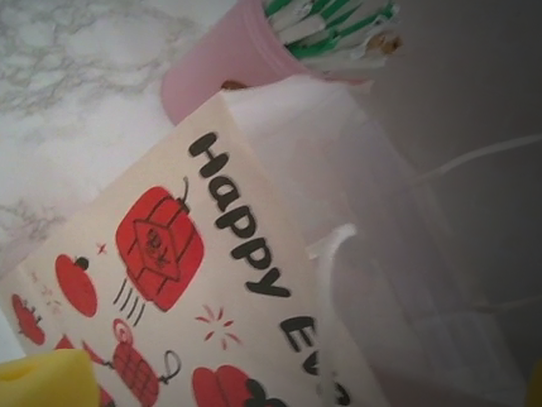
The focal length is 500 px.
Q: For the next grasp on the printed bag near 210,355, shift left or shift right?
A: left
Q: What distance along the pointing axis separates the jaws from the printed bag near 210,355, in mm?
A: ~92 millimeters
